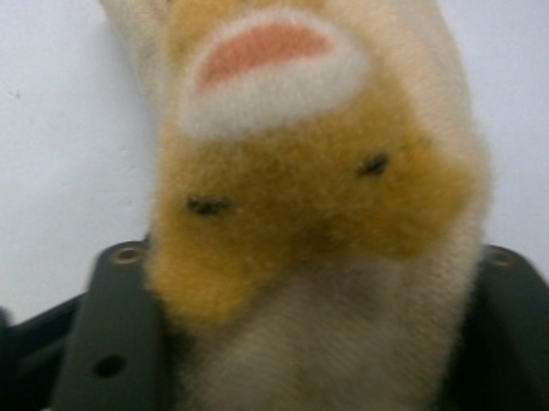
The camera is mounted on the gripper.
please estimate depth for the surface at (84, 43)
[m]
Its depth is about 0.128 m.
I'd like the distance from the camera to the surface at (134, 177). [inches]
Roughly 4.5 in.
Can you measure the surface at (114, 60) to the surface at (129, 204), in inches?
That's roughly 2.1 in.
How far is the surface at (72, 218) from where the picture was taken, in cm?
Looks like 11.1 cm.
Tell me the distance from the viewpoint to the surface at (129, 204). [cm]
Maybe 11.3 cm.
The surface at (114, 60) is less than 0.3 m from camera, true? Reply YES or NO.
YES
